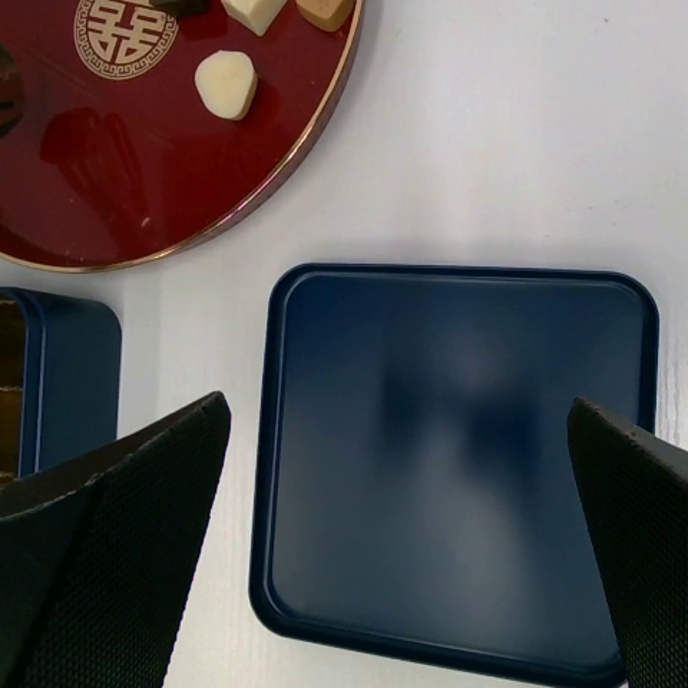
[request] What sideways direction in this view does the gold emblem need to be moved for it to be in line with the gripper?
[reply] right
[request] Is the claw currently positioned left of the dark blue lid? Reply YES or NO.
[reply] YES
[request] To place the dark blue lid at the gold emblem, would a person move it down or up in the picture?
[reply] up
